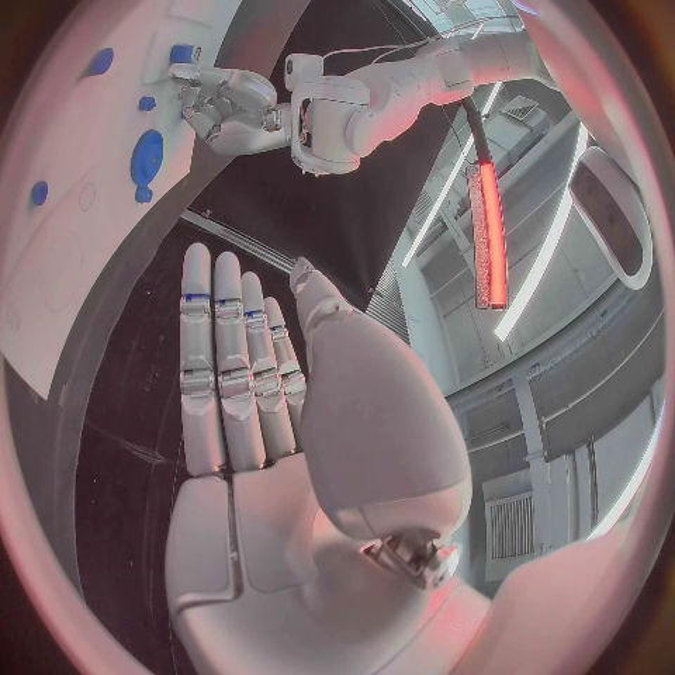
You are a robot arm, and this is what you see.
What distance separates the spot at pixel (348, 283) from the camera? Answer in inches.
The camera is 54.7 in from the spot at pixel (348, 283).
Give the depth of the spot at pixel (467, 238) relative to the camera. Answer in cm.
The camera is 218.7 cm from the spot at pixel (467, 238).
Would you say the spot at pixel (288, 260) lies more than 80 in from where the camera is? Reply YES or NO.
NO
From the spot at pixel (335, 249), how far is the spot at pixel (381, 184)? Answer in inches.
Around 18.7 in, point to point.
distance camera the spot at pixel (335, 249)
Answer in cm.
Roughly 123.1 cm from the viewpoint.
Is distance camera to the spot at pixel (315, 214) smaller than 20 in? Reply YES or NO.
NO
